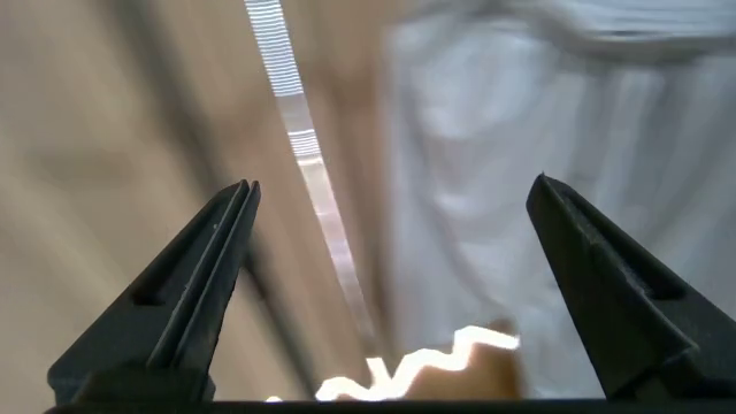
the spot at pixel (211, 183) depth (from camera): 546 millimeters
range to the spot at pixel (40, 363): 654 millimeters
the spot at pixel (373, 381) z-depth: 974 millimeters
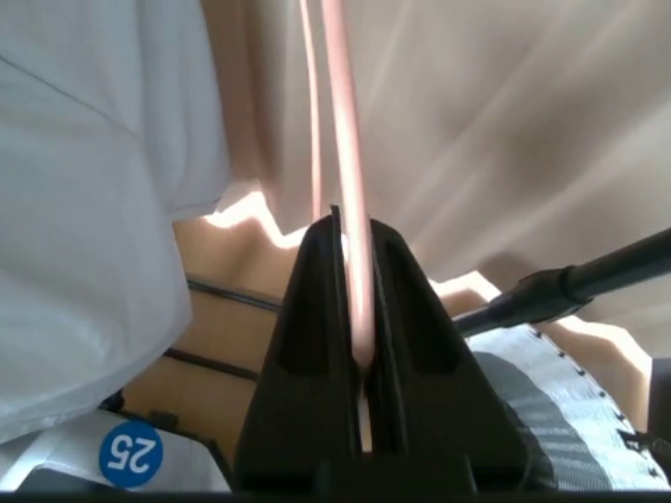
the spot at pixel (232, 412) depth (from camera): 986 millimeters
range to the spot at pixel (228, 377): 1002 millimeters
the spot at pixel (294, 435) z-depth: 75 millimeters
